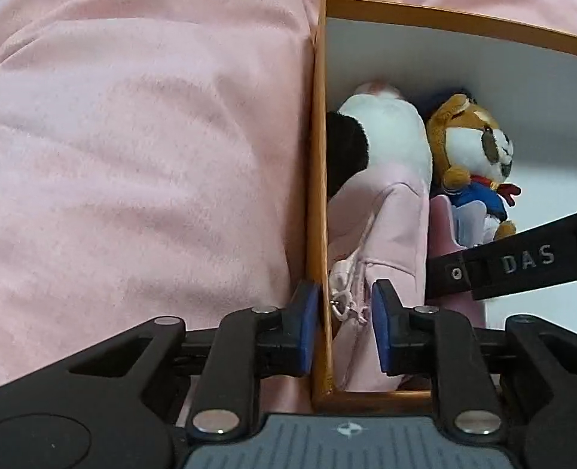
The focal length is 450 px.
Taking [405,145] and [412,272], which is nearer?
[412,272]

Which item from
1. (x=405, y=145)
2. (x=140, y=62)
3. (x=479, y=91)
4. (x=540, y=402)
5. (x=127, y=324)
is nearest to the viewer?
(x=540, y=402)

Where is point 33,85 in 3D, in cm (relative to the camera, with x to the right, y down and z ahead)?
(-11.8, -6.2, 16.9)

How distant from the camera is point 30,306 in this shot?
0.116 metres

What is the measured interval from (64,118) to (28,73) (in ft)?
0.156

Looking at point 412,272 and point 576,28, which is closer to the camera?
point 412,272

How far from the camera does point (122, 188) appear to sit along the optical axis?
0.146 meters

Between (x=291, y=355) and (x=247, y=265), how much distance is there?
0.216 feet

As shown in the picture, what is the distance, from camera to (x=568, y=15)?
0.374 metres

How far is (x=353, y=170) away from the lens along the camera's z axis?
0.722 feet

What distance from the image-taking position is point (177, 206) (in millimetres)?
151

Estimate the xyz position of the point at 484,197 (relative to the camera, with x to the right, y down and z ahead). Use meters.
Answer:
(0.120, -0.021, 0.256)

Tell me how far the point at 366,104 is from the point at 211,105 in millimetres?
110

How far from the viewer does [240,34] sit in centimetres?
21.9

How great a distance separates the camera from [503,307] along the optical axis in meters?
0.273

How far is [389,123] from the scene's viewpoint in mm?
238

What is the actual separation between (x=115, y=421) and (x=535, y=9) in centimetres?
49.3

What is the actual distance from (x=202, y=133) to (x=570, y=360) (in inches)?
5.89

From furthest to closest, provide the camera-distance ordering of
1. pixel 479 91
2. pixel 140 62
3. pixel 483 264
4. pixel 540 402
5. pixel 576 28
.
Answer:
pixel 576 28 > pixel 479 91 > pixel 140 62 > pixel 483 264 > pixel 540 402

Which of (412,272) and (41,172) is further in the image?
(412,272)

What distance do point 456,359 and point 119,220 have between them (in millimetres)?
109

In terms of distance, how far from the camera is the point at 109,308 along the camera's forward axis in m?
0.125

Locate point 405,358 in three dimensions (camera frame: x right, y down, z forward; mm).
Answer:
(27, 30, 100)
